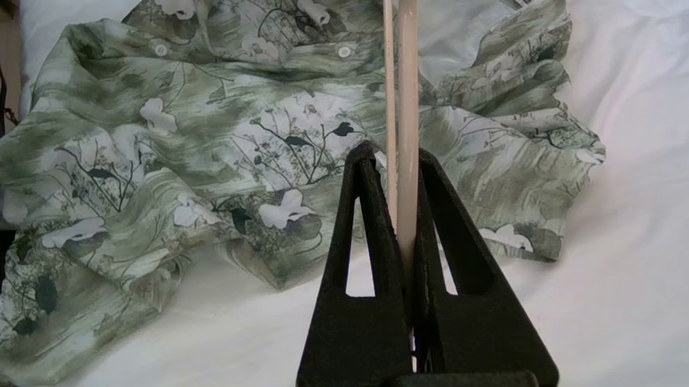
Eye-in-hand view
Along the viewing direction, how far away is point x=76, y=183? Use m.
approx. 0.402 m

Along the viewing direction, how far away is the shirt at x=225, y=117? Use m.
approx. 0.426 m

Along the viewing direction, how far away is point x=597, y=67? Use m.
approx. 0.394 m

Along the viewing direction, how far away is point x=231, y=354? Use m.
approx. 0.336 m

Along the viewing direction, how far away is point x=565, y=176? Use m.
approx. 0.304 m

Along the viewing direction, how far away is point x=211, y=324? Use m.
approx. 0.348 m

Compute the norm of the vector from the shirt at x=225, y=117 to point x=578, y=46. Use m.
approx. 0.340 m

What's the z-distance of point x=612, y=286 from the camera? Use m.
approx. 0.315 m

